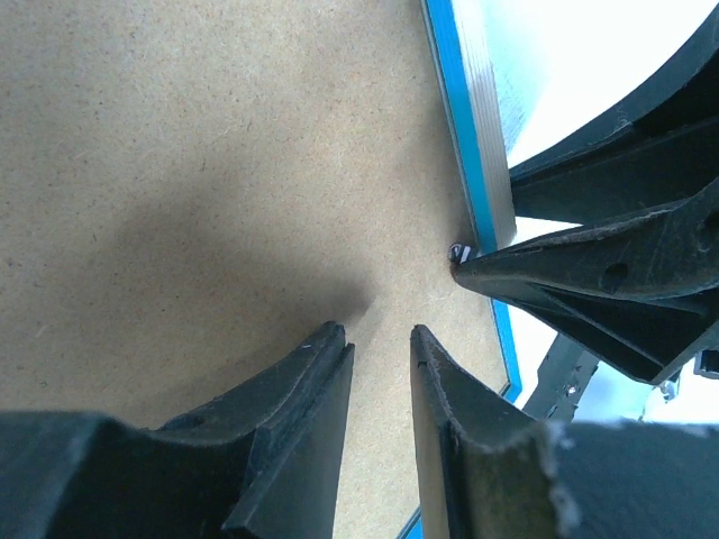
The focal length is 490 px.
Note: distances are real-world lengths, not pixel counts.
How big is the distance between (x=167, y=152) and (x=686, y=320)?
0.449 feet

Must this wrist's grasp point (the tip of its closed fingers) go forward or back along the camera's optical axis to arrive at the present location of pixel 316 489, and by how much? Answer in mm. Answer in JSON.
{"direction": "back", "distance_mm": 48}

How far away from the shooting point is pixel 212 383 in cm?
12.6

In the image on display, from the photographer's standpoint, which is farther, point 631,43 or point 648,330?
point 631,43

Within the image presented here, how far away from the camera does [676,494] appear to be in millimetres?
28

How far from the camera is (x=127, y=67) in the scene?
3.62 inches

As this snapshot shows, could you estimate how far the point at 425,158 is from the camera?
6.26 inches

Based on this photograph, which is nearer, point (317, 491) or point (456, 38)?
point (317, 491)

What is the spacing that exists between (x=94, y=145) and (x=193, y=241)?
2.8 centimetres

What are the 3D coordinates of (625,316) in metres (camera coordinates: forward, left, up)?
(0.147, -0.084, -0.015)

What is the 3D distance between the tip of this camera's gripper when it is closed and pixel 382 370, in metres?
0.035

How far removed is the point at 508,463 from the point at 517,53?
0.192 metres

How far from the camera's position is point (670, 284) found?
0.329 ft

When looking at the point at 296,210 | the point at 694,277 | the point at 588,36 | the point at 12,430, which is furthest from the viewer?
the point at 588,36

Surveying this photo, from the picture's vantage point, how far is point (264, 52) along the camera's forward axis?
0.358 ft

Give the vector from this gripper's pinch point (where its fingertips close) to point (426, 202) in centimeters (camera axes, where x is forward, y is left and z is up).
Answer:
(1.8, -1.8, 4.2)

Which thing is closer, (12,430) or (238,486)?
(12,430)

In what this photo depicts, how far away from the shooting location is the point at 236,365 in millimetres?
130

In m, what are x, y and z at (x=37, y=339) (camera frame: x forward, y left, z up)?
(0.095, 0.061, -0.013)

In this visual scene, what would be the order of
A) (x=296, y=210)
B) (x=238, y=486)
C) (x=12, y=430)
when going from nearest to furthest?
(x=12, y=430) → (x=238, y=486) → (x=296, y=210)

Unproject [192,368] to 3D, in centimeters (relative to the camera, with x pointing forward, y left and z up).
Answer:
(12.1, 4.0, -2.4)

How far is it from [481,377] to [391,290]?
103 mm

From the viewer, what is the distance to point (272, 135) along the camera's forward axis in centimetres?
11.7

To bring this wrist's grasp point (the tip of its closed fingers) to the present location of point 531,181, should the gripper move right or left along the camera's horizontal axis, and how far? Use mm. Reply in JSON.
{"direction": "right", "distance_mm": 61}

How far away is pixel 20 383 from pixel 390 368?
11.7cm

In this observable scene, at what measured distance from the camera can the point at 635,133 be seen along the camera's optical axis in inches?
5.51

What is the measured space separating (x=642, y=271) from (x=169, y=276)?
109 millimetres
